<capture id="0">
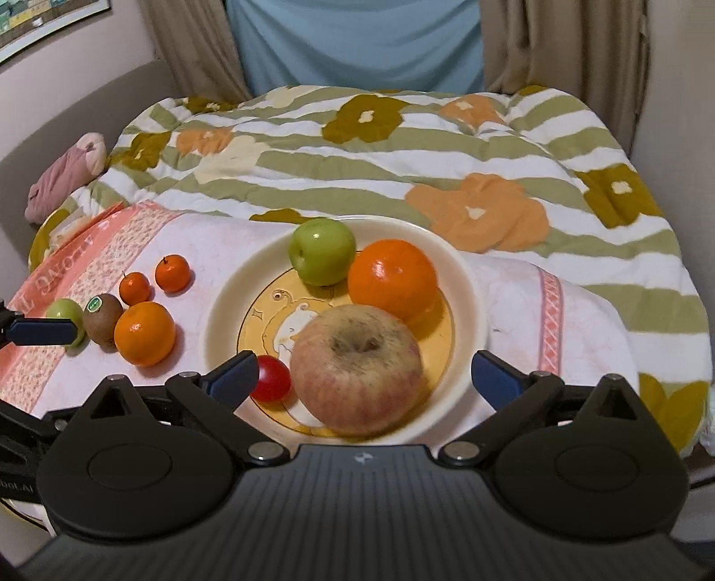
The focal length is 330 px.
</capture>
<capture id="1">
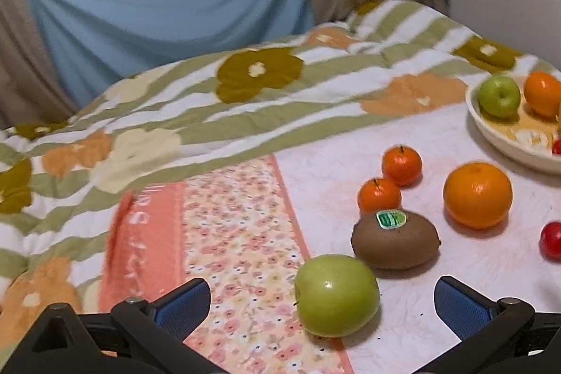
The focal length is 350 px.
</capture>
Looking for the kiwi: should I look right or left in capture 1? right
